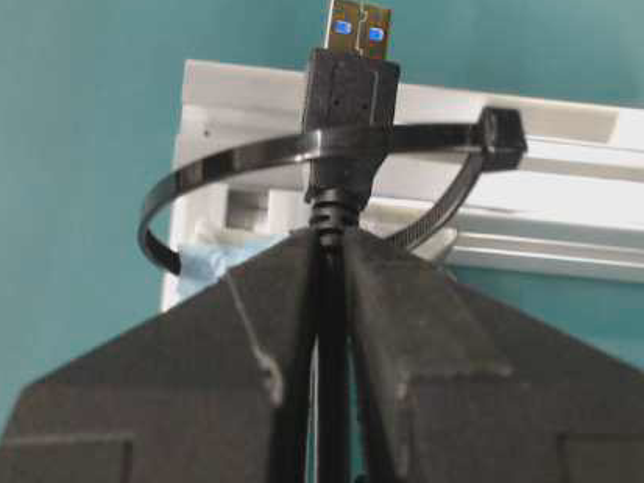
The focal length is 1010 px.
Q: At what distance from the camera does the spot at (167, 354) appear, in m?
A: 0.090
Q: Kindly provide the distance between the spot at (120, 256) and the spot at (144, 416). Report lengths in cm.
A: 14.5
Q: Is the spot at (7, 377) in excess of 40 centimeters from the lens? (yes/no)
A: No
